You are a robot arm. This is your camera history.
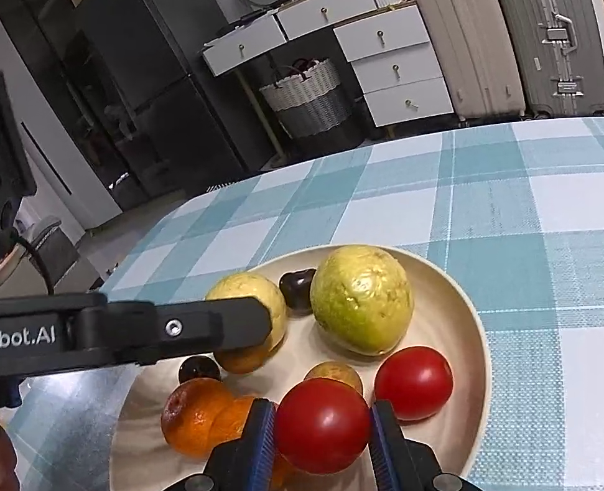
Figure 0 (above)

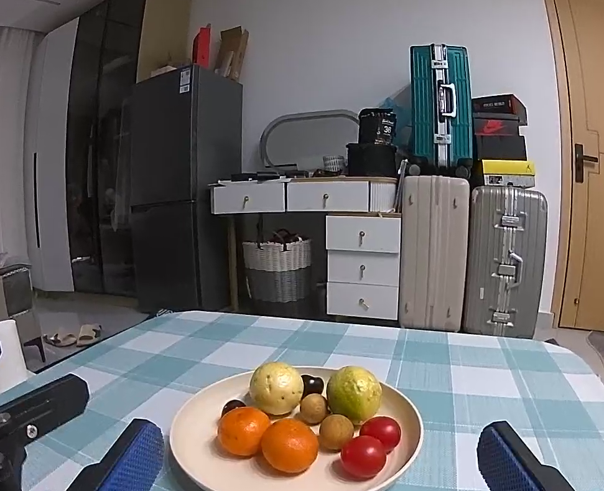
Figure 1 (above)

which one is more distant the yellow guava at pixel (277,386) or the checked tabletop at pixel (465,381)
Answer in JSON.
{"estimate": "checked tabletop"}

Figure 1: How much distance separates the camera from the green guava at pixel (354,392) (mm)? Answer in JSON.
{"estimate_mm": 291}

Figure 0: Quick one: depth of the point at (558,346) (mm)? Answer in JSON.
{"estimate_mm": 141}

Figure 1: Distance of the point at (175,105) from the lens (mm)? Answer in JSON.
{"estimate_mm": 2122}

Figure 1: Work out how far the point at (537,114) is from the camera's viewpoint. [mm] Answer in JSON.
{"estimate_mm": 1974}

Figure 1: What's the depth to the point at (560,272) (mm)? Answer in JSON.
{"estimate_mm": 2025}

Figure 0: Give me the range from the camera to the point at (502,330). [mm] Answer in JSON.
{"estimate_mm": 164}

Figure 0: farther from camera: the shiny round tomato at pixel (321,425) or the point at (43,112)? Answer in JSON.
{"estimate": "point at (43,112)"}

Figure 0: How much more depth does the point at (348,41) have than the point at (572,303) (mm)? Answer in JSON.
{"estimate_mm": 1489}

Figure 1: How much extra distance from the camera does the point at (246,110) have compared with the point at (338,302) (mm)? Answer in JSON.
{"estimate_mm": 388}

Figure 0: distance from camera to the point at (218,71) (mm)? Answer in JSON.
{"estimate_mm": 1812}

